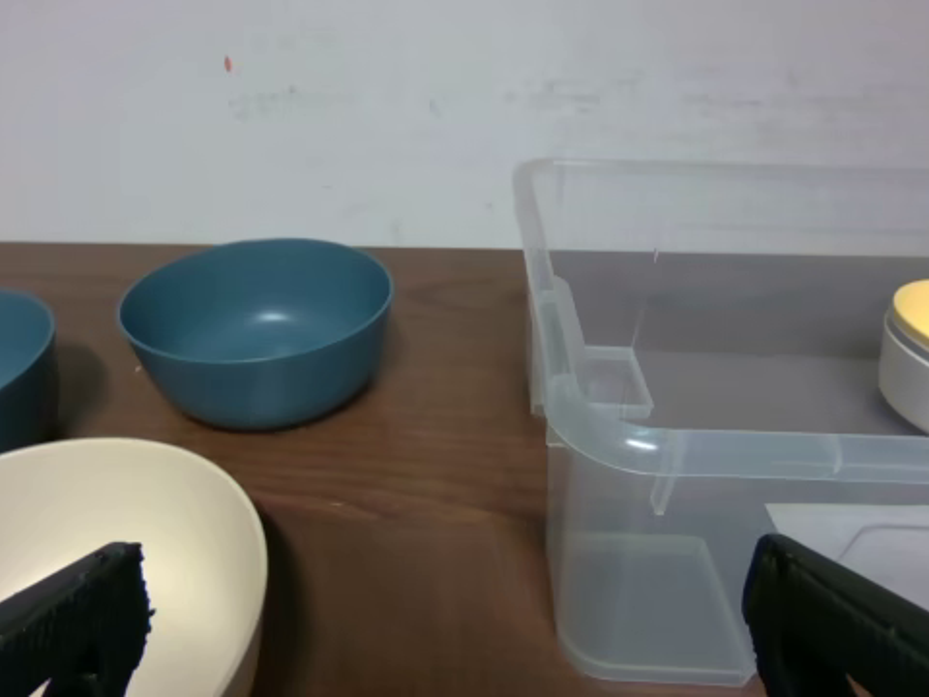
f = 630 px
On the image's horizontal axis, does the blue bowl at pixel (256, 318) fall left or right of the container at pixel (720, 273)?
left

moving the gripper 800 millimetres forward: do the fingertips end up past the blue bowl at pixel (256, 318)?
Yes.

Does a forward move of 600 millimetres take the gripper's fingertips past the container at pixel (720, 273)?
Yes.

